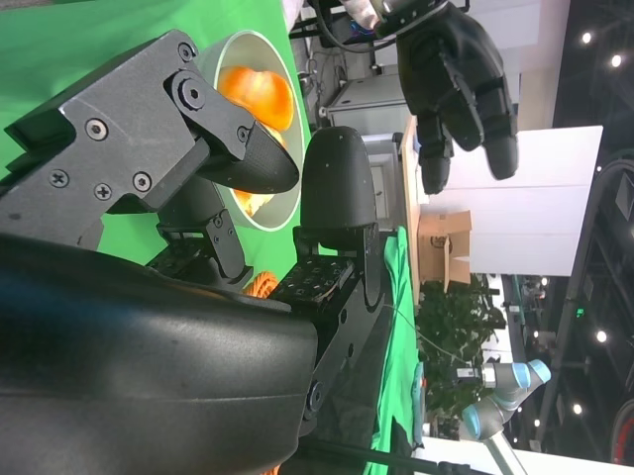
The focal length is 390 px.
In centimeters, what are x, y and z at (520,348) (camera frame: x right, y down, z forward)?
(296.6, 169.3, 572.1)

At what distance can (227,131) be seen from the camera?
0.438 feet

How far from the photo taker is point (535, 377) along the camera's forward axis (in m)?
1.173

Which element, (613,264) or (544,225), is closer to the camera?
(544,225)

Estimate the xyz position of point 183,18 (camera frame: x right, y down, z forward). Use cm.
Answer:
(-15.3, -24.0, 41.9)

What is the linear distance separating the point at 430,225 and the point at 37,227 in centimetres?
248.2

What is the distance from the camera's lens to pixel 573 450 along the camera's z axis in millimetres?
5074

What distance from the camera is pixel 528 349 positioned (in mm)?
5739

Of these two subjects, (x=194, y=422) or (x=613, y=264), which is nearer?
(x=194, y=422)

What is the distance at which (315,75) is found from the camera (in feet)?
7.933

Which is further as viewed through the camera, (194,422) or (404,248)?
(404,248)

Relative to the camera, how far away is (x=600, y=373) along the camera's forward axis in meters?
5.045

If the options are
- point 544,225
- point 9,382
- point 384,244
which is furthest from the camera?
point 544,225

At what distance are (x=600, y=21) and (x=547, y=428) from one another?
16.980ft

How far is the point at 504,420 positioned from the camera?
4.776 ft

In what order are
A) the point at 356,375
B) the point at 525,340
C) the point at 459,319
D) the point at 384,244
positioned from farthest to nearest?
the point at 525,340 > the point at 459,319 > the point at 384,244 > the point at 356,375

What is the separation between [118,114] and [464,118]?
0.284 meters

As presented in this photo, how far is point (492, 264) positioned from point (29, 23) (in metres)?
2.850

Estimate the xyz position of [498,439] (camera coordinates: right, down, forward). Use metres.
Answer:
(0.670, 0.777, 1.448)

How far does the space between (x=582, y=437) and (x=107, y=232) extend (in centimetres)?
662.2

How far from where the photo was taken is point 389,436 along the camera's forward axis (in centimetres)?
102.6

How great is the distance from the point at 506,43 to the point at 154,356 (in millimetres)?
4248

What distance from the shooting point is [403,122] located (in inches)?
95.59
